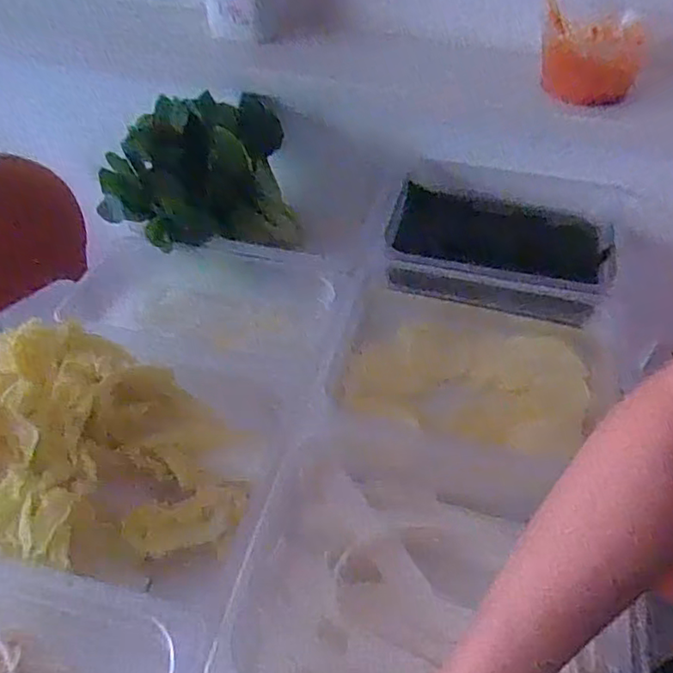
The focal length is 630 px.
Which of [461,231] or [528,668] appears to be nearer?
[528,668]

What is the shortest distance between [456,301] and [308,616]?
41.8cm

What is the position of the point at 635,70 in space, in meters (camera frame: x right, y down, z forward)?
(0.435, -0.387, 0.919)

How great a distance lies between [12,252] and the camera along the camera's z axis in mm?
1233

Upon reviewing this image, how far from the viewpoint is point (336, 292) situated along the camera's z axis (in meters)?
0.790

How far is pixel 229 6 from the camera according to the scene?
3.050 feet

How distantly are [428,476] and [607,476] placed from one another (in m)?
0.319

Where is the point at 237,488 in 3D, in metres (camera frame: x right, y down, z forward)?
(-0.104, 0.160, 0.665)

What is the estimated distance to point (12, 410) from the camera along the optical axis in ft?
1.843

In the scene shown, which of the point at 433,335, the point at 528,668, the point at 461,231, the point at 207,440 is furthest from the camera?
the point at 461,231

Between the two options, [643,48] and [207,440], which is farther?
[643,48]

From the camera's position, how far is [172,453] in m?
0.661

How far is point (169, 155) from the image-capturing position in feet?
2.882

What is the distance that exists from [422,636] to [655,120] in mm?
813

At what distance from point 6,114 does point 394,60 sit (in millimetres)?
656

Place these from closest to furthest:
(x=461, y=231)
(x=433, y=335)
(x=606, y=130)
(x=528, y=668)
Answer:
(x=528, y=668) → (x=433, y=335) → (x=606, y=130) → (x=461, y=231)

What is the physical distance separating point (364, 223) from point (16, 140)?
60.4 cm

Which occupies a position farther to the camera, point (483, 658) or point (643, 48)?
point (643, 48)

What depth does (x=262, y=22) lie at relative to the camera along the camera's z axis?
3.065 feet

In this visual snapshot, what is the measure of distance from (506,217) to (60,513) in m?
0.756

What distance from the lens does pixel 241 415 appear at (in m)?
0.689

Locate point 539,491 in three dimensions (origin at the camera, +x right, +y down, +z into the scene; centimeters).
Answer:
(20.4, 15.6, 63.6)

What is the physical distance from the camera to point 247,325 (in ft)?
2.639
